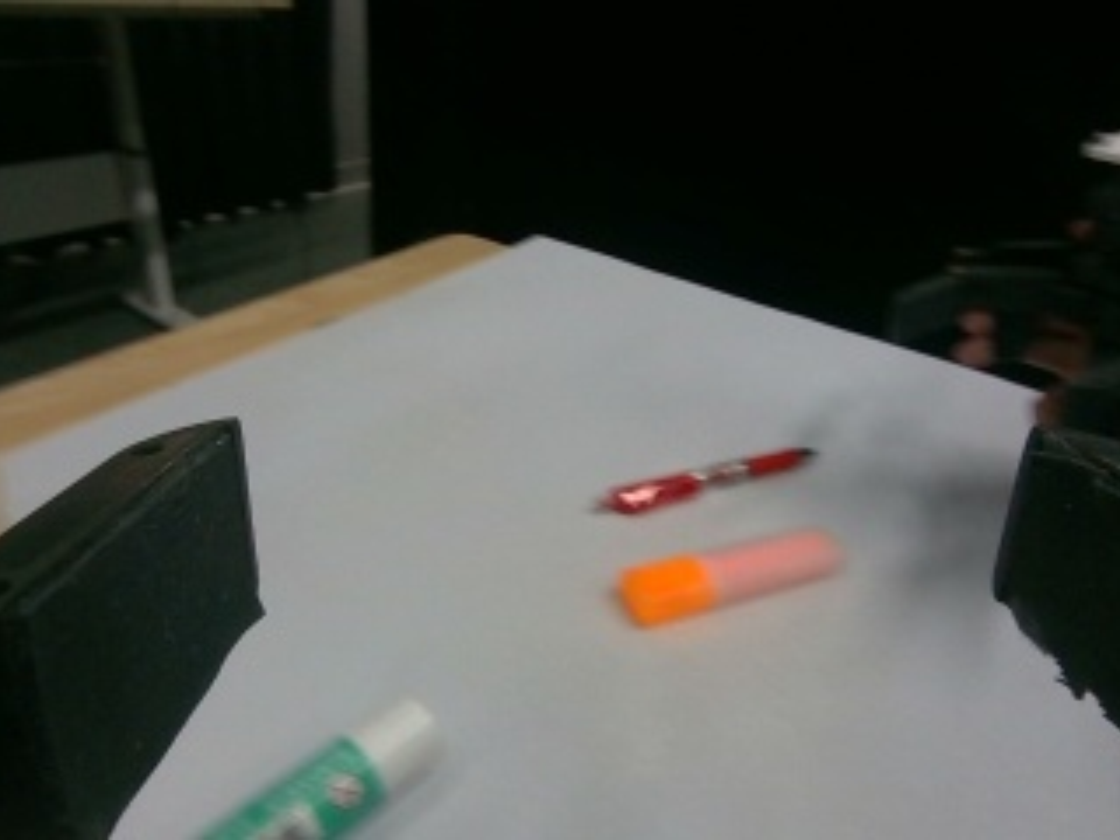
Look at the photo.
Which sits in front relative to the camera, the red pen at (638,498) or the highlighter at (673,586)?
The highlighter, it seems.

